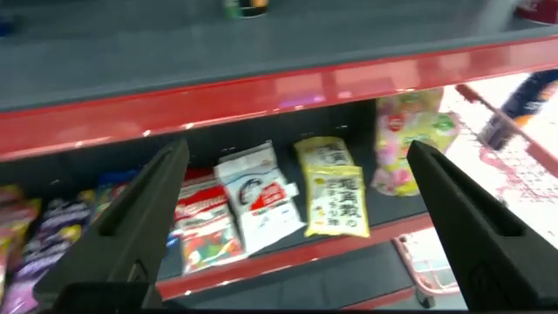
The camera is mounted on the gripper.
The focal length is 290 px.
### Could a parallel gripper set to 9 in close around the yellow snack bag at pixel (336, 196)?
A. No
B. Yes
B. Yes

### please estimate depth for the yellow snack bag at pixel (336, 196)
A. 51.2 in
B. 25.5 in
B. 25.5 in

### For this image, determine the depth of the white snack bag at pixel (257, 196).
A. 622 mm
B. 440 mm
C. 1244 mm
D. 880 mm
A. 622 mm

